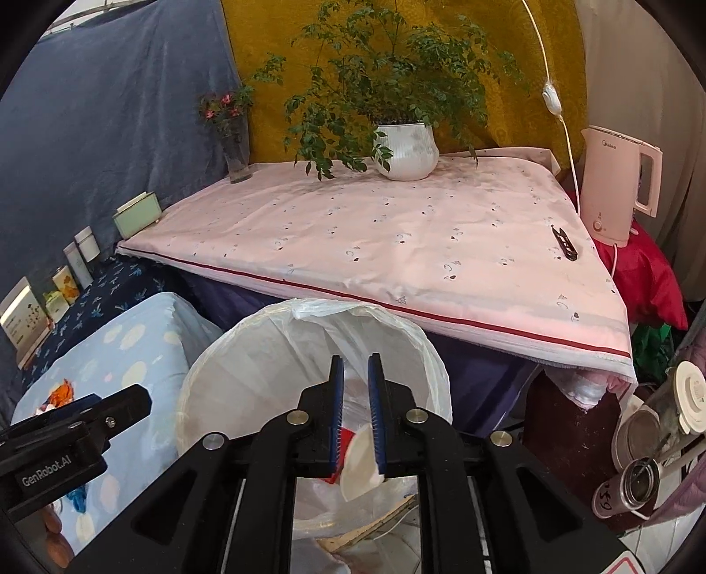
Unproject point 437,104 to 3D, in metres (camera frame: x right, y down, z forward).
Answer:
(0.152, -0.352, 0.396)

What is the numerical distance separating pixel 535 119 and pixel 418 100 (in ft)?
1.30

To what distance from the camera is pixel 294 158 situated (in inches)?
41.45

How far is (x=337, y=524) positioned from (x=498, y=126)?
2.833ft

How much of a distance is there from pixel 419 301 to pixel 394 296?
1.04 inches

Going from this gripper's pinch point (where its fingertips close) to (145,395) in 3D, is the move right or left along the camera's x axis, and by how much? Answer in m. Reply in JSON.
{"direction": "left", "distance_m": 0.116}

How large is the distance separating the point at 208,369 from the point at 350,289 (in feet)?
0.60

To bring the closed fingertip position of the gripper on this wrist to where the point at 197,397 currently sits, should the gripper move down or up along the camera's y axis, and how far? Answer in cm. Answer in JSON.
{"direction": "down", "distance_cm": 6.9}

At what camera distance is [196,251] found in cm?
44.6

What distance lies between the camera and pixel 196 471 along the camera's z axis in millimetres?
51

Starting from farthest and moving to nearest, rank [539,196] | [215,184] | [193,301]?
[215,184] > [193,301] > [539,196]

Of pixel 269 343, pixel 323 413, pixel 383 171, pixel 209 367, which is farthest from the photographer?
pixel 383 171

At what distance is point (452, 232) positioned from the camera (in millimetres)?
363

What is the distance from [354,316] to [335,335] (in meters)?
0.04

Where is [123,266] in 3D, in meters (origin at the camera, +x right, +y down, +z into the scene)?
(-0.843, -0.111, 0.731)

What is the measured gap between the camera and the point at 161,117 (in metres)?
0.73

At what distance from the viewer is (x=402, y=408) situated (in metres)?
0.08

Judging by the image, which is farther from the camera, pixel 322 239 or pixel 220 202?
pixel 220 202

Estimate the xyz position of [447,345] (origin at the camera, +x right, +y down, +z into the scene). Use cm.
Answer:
(9.9, 5.3, 27.8)

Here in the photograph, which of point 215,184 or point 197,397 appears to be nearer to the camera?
point 197,397

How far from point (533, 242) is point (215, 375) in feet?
1.45

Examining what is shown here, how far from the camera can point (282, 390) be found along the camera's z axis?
14.36 inches

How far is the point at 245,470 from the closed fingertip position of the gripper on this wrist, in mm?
75

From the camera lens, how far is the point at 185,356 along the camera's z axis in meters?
0.33

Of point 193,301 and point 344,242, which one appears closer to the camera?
point 344,242

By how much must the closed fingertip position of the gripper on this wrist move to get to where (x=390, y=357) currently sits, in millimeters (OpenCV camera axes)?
(38, 30, 163)

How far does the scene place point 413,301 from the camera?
265 mm
